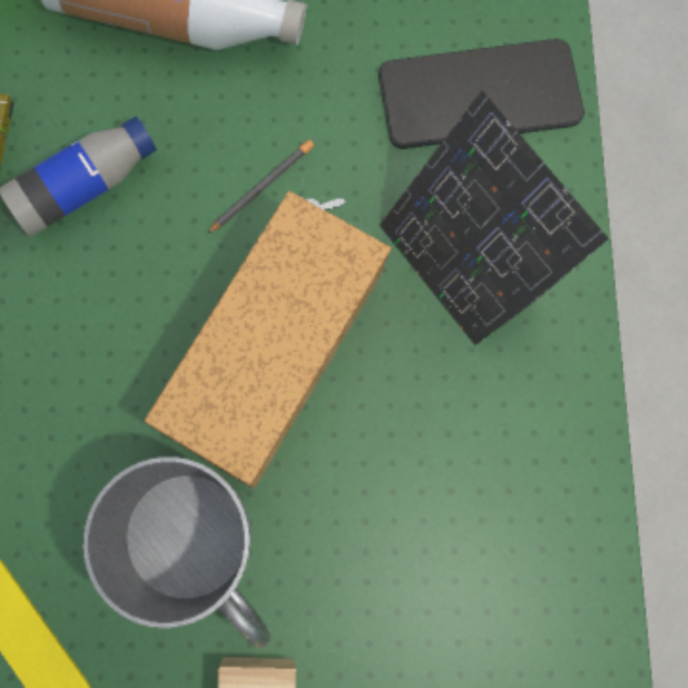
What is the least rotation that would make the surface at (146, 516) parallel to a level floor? About 1°
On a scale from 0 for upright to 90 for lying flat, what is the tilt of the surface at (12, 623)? About 90°
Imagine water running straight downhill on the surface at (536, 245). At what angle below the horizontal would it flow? About 68°
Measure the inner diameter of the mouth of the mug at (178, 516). About 92 mm
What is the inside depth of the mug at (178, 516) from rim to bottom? About 106 mm
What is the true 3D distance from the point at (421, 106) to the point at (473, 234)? About 141 mm
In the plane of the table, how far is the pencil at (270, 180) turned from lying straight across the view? About 44°
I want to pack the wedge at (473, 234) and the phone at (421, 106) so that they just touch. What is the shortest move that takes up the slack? About 31 mm
